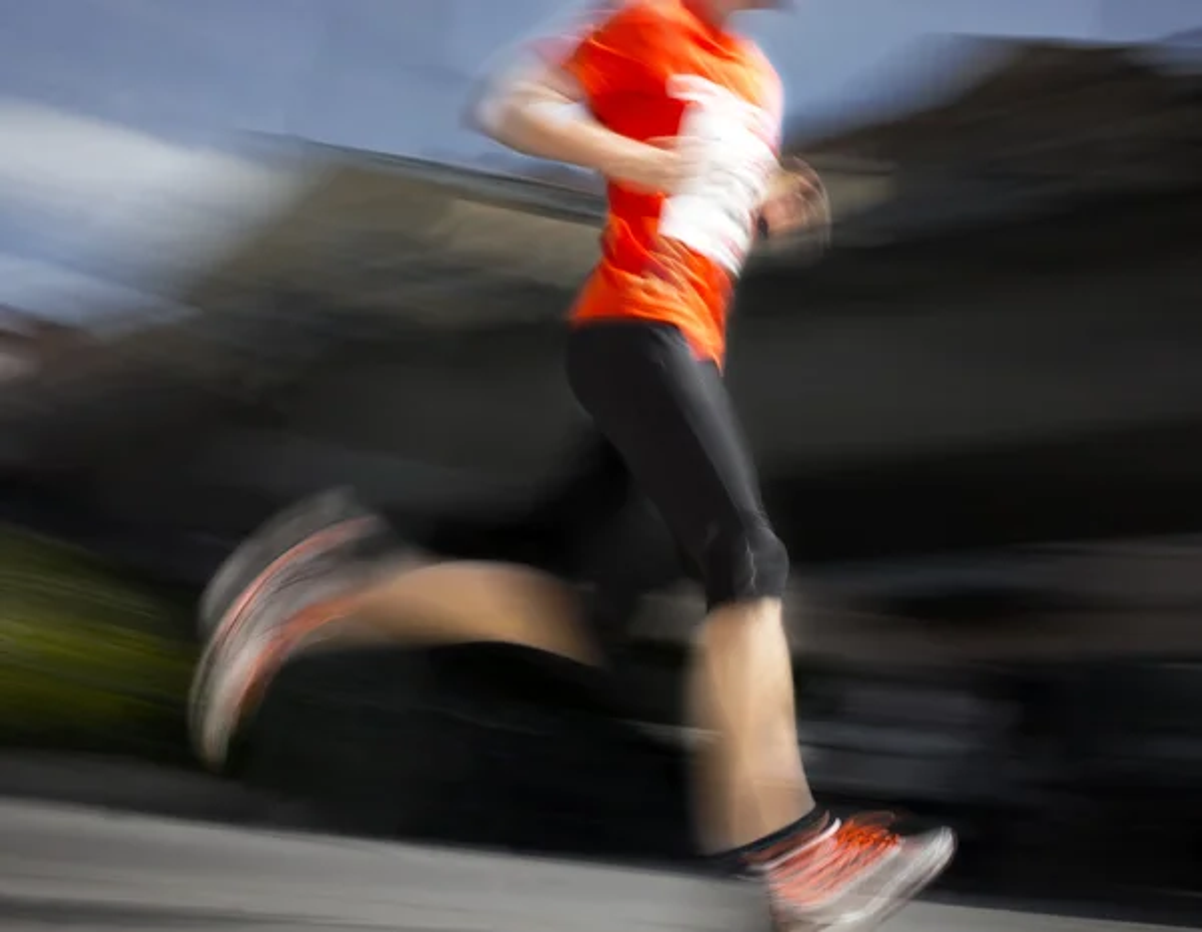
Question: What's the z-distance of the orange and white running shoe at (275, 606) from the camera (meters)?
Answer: 1.793 meters

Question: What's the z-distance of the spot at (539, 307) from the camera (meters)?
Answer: 1.805 meters

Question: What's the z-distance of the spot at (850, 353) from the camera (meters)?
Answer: 1.758 meters

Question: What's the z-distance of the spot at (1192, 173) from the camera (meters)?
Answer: 1.746 meters

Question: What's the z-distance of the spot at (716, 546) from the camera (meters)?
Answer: 1.724 meters

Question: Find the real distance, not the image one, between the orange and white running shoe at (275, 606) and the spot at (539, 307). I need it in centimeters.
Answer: 37.4 centimeters

